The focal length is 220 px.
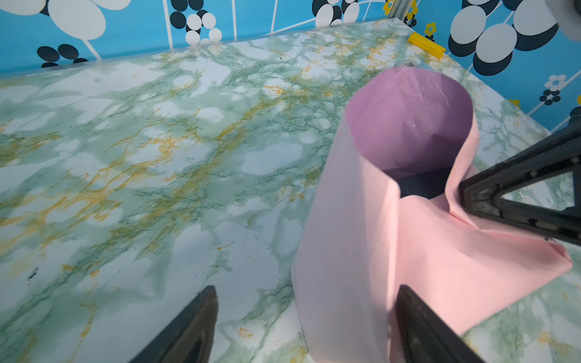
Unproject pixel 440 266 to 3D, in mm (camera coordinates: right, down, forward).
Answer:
(65, 34, 94)

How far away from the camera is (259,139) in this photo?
12.02 inches

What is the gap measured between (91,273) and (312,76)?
38.1 centimetres

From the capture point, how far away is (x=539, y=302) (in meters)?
0.25

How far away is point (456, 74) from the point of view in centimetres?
49.4

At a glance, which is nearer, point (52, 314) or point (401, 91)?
point (401, 91)

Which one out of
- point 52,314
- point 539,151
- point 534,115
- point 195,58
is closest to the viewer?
point 539,151

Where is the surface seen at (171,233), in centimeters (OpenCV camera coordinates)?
(-11.7, 4.7, 22.9)

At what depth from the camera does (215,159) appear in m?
0.28

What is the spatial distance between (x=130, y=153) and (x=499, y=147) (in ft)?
1.90

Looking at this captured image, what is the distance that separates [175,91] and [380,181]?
0.34 meters

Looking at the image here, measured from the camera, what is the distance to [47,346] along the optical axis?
0.18m

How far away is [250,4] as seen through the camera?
1.369ft

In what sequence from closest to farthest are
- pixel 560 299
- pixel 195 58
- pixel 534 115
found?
pixel 560 299 → pixel 195 58 → pixel 534 115

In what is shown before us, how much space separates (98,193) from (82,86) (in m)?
0.17

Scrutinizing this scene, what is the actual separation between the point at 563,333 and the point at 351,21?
26.74 inches

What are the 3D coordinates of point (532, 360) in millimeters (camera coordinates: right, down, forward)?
(241, 168, 217)

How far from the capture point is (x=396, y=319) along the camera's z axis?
86 millimetres

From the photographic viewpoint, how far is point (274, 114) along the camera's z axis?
33.4cm

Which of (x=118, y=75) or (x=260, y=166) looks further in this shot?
(x=118, y=75)

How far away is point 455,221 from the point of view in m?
0.11

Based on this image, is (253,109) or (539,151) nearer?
(539,151)

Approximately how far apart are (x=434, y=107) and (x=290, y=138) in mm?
213
